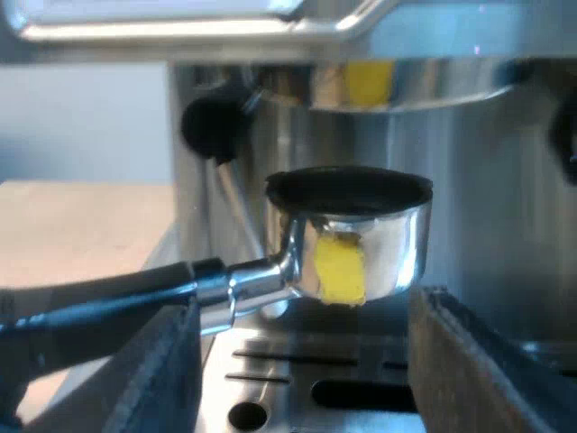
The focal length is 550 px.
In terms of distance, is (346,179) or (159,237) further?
(159,237)

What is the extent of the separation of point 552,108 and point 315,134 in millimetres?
102

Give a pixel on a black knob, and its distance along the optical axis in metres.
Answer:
[213,126], 0.247 metres

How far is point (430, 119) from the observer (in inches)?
9.73

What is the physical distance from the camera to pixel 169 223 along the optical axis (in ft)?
1.82

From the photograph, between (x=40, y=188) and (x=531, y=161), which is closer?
(x=531, y=161)

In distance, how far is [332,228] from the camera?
0.18m

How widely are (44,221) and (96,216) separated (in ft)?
0.17

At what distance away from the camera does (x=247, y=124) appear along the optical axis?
25.6 centimetres

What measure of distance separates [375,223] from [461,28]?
7.3 cm

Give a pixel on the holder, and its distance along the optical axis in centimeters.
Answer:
(261, 279), 20.0 centimeters

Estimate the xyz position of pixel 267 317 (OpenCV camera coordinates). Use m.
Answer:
(-0.016, 0.051, 0.305)

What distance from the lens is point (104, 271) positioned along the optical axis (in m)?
0.48

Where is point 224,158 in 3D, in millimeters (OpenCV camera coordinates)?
(-33, -32, 256)

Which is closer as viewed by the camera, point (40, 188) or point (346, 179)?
point (346, 179)

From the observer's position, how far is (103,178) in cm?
75.2

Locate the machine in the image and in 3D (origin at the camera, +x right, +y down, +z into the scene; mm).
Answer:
(487, 207), at (89, -9, 260)

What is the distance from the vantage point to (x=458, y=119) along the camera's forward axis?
246 millimetres

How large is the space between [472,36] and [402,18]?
0.02m

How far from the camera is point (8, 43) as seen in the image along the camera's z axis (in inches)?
5.56
